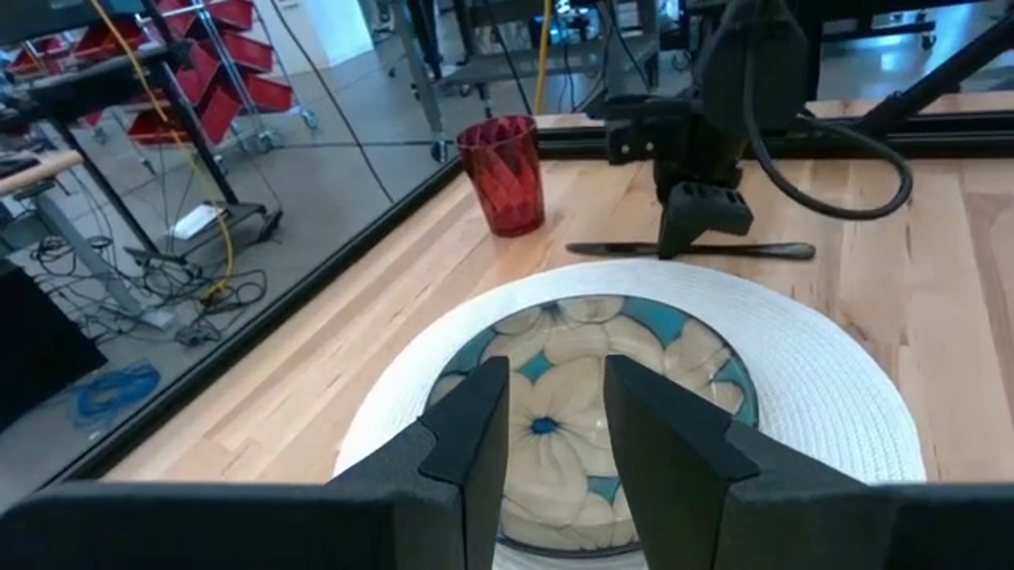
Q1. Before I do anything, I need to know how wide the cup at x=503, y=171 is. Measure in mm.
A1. Around 72 mm across.

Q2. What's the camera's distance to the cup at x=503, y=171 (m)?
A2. Around 0.541 m.

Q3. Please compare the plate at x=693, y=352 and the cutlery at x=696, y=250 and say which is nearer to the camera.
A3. That would be the plate.

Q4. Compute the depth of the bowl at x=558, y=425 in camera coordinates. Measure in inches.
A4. Estimated at 13.5 in.

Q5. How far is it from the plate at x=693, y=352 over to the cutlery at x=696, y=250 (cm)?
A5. About 15.9 cm.

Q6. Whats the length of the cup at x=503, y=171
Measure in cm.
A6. Estimated 13.5 cm.

